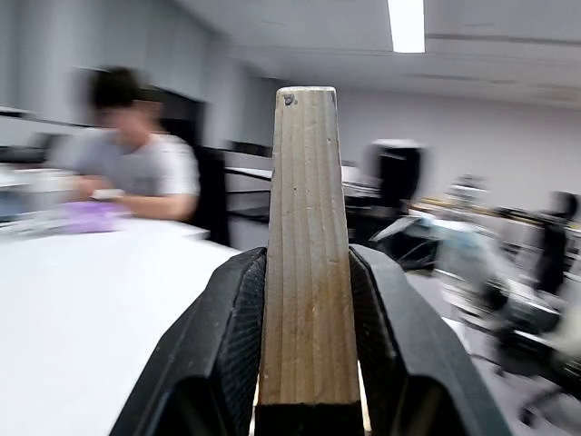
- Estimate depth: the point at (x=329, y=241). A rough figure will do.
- ~9 centimeters.
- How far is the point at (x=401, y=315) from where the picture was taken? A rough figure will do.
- ~6 centimeters.
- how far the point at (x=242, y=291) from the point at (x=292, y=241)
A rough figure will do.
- ~3 centimeters.
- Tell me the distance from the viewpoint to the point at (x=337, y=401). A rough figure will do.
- ~7 centimeters.
